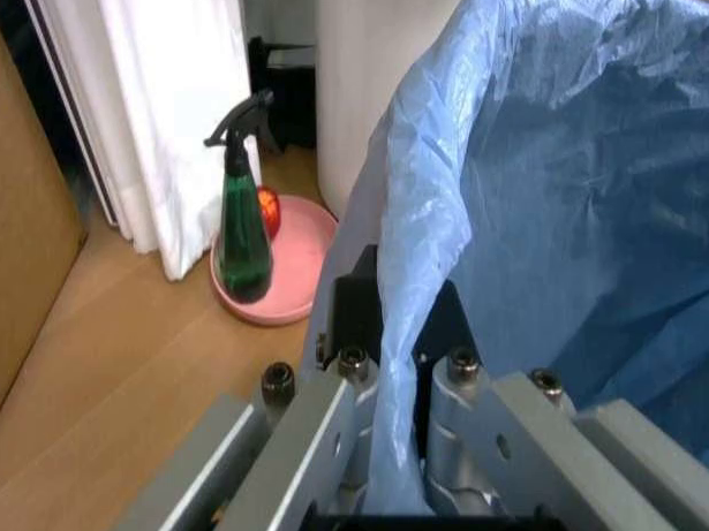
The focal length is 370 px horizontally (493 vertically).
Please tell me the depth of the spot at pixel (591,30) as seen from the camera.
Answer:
13.5 centimetres
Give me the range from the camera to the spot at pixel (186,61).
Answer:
46.7 centimetres
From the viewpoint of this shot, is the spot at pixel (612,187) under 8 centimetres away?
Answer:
no
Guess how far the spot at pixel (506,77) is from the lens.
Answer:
14.5 centimetres
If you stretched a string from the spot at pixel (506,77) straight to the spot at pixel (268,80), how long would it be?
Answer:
76.5 centimetres
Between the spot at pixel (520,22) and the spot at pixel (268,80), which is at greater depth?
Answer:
the spot at pixel (268,80)
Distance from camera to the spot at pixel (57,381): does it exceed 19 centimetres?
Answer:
yes
